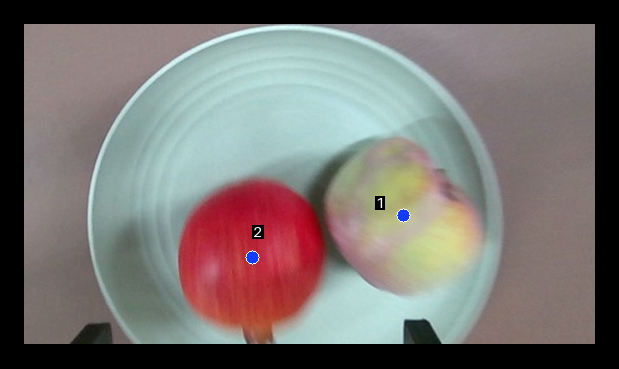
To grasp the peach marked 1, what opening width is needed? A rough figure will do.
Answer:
~7 cm
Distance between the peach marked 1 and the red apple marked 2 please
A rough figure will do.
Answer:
~7 cm
